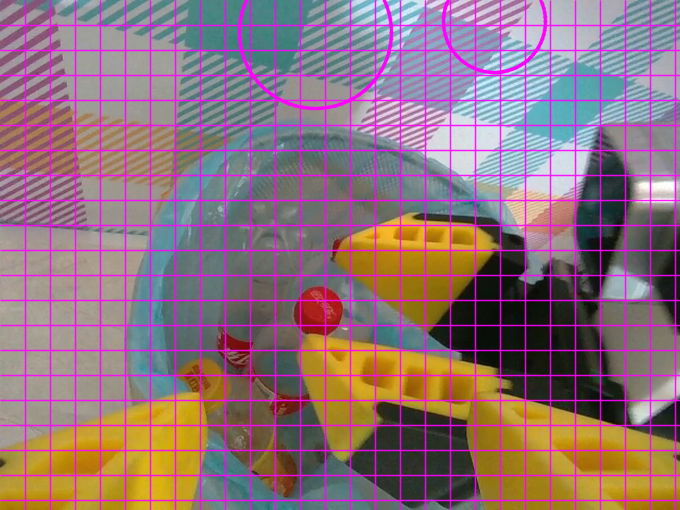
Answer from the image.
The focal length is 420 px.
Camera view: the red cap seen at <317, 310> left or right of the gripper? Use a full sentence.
With respect to the fingers, the red cap seen at <317, 310> is located on the left.

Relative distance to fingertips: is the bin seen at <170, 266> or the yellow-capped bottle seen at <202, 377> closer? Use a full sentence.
Comparing the bin seen at <170, 266> with the yellow-capped bottle seen at <202, 377>, the fingertips are nearer to the bin.

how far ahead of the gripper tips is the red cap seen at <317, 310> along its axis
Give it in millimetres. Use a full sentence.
In the gripper's forward direction, the gap from the tips to the red cap seen at <317, 310> measures 152 millimetres.

